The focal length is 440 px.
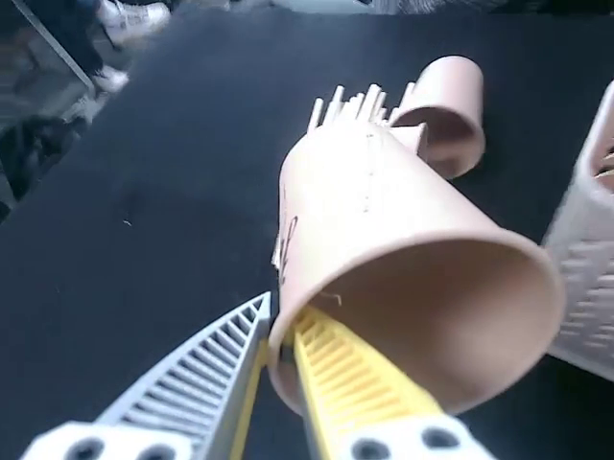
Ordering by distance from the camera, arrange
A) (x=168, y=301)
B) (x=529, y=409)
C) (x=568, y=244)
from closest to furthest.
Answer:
(x=568, y=244), (x=529, y=409), (x=168, y=301)

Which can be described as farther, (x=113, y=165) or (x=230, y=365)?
(x=113, y=165)

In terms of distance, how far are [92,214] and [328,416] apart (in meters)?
0.394

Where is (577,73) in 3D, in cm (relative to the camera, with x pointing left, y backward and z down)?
(-24.0, -37.3, -13.0)

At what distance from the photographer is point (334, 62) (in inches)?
17.81

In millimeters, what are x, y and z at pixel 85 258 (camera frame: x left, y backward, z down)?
(190, -395, 30)

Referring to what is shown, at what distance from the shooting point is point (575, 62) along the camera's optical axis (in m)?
0.379

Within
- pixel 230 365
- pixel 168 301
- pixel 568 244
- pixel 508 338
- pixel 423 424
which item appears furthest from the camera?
pixel 168 301

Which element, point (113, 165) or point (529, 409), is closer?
point (529, 409)

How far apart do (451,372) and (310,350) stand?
0.223ft

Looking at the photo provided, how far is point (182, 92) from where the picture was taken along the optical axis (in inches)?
18.87

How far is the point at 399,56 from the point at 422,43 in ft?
0.086

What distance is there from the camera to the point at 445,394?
0.466 feet

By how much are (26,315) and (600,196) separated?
16.58 inches

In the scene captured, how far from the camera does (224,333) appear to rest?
11.1cm

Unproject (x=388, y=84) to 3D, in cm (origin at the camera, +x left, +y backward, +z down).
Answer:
(-8.8, -42.1, -13.5)

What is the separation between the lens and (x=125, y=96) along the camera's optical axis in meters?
0.499

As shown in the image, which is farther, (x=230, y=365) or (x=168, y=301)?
(x=168, y=301)

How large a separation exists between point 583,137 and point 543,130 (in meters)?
0.029

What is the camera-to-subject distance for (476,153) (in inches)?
13.74

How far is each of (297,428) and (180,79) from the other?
0.385 metres

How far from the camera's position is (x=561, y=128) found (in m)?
0.350

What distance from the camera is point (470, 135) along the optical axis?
35.0cm
